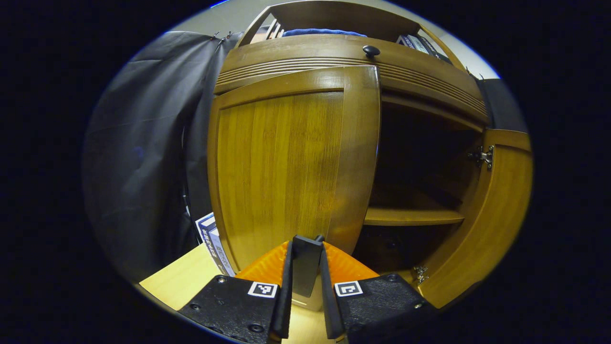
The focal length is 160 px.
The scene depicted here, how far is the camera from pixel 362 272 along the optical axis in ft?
0.229

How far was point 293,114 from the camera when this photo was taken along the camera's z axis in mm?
117

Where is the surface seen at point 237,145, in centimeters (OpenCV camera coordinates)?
(-7.0, -3.3, 14.5)

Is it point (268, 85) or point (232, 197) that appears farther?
point (232, 197)

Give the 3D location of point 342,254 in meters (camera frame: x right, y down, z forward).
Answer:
(0.027, 0.066, 0.094)

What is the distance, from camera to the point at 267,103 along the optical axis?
0.117 metres

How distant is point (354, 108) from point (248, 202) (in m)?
0.147

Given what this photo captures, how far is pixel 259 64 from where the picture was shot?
119mm

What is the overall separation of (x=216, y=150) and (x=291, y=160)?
105mm

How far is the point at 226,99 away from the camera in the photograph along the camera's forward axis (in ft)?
0.435

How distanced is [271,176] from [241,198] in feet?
0.184

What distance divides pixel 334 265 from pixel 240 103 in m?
0.174

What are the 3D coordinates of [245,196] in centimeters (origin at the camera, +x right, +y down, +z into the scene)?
(-6.7, 2.8, 16.1)

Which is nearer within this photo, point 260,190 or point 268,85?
point 268,85

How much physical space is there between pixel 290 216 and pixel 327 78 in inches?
5.54

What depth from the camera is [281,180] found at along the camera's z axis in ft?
0.454

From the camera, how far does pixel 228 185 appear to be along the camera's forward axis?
16.9cm

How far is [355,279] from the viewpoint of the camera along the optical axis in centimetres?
6.4

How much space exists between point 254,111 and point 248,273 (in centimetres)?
14.6

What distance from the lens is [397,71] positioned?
97mm
